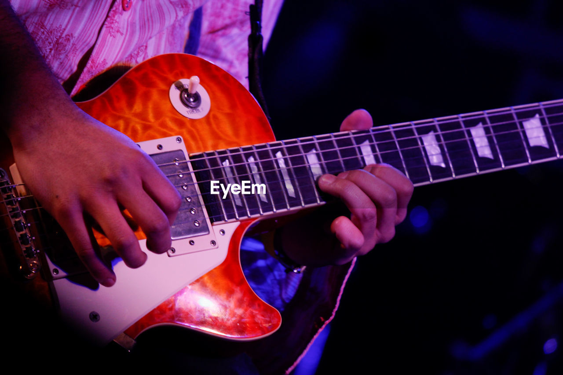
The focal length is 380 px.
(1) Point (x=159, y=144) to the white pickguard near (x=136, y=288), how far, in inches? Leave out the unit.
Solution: 4.7
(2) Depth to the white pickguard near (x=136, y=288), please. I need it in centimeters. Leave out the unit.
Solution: 30.2
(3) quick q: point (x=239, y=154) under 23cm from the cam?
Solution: No
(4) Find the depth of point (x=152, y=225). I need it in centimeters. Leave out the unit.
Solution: 24.7
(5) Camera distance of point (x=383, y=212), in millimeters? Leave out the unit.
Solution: 361
